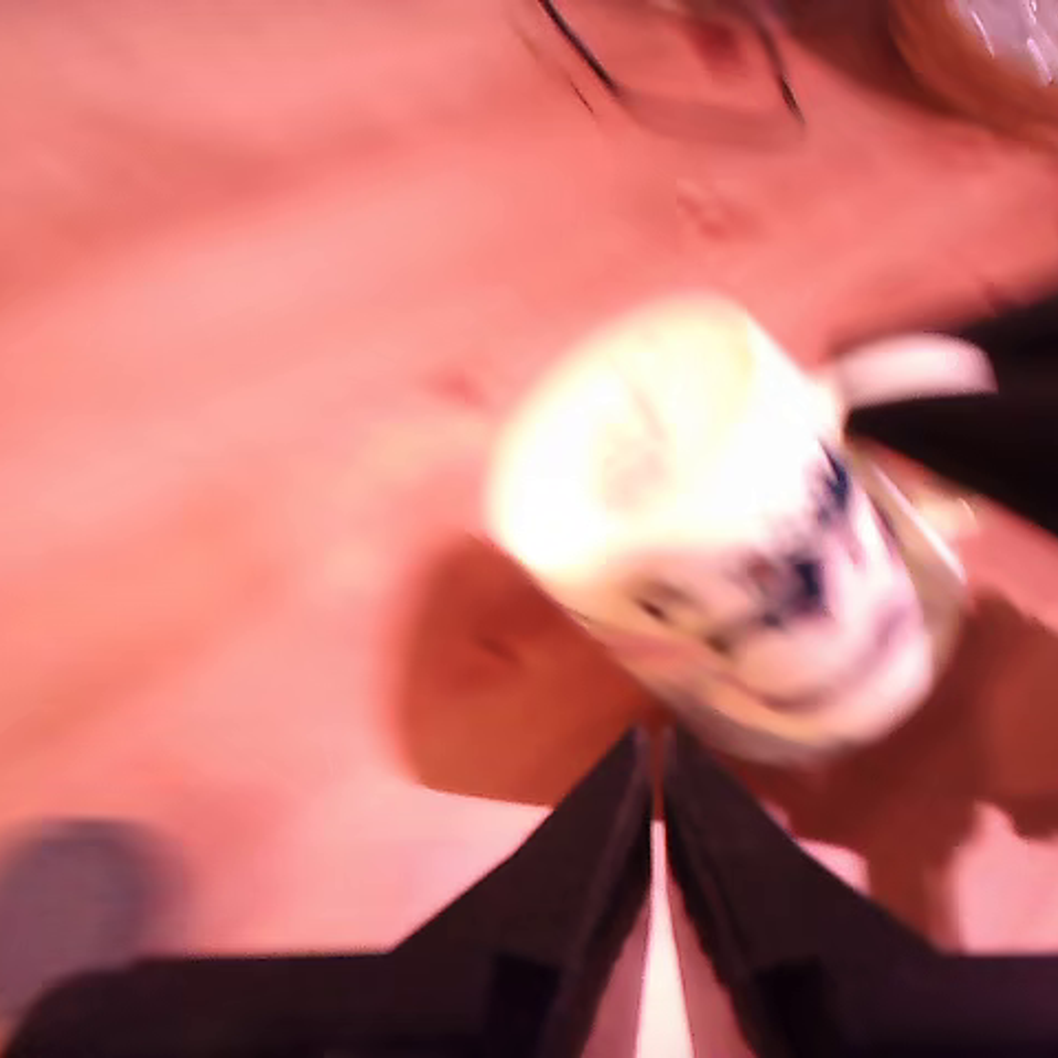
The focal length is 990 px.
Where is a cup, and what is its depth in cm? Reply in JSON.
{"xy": [677, 490], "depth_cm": 18.7}
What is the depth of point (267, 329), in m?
0.316
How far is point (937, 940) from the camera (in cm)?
25.0
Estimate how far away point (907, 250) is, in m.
0.424
